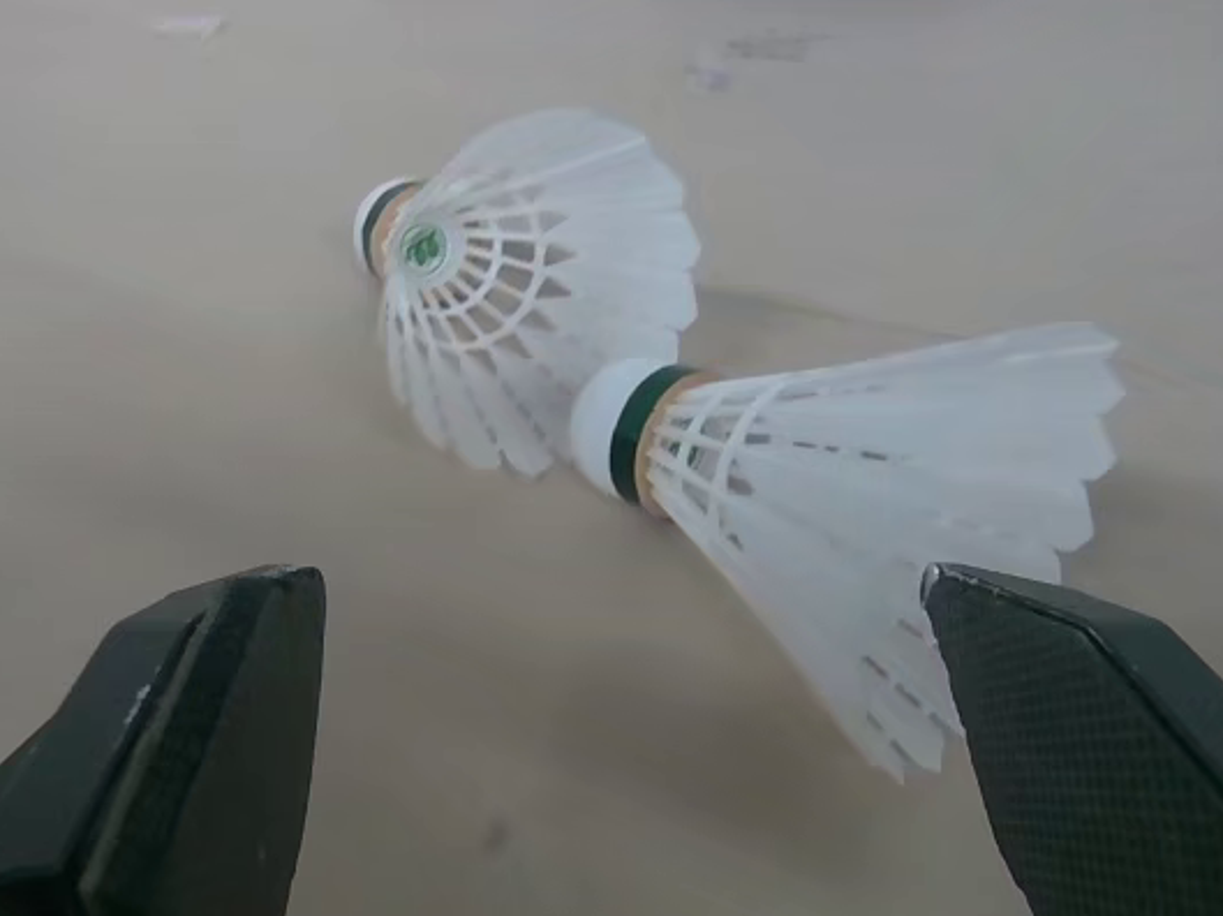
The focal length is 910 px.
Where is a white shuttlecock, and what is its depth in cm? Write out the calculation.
Position in the image: (824, 484)
Opposite edges: (843, 366), (876, 765)
Span in pixels = √((876 - 843)² + (765 - 366)²) = 400 px
Physical span ≈ 5.4 cm
Depth = focal length · physical span / span in pixels = 910 · 5.4 / 400 = 12.3 cm
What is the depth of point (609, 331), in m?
0.167
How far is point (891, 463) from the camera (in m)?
0.118
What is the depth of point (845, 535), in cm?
11.5
